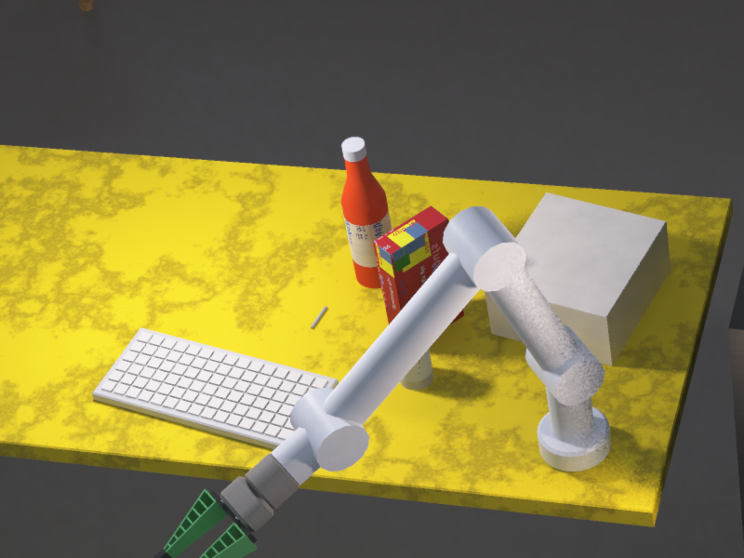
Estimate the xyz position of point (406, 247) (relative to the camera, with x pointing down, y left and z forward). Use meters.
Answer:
(-0.040, -0.044, 3.429)

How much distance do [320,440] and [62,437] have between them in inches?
19.74

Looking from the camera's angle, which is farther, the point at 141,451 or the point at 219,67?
the point at 219,67

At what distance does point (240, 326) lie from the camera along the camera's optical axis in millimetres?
3615

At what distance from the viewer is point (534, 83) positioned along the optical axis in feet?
16.20

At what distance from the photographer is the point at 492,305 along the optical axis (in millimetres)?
3497

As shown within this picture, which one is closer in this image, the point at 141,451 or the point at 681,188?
the point at 141,451

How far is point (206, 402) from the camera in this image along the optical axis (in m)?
3.50

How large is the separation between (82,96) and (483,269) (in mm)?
2178

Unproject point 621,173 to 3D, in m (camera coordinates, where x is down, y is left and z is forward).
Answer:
(-0.185, -0.437, 4.726)

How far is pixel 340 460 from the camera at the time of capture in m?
3.17

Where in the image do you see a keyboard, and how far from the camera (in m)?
(207, 388), 3.515 m

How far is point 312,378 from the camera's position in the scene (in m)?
3.50

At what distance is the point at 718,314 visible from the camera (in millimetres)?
4440

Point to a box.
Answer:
[591, 270]

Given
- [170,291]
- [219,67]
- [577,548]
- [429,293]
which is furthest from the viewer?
[219,67]

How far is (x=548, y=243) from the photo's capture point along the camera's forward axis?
138.49 inches

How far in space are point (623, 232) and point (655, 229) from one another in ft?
0.14

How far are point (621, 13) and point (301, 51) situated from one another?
0.61 m
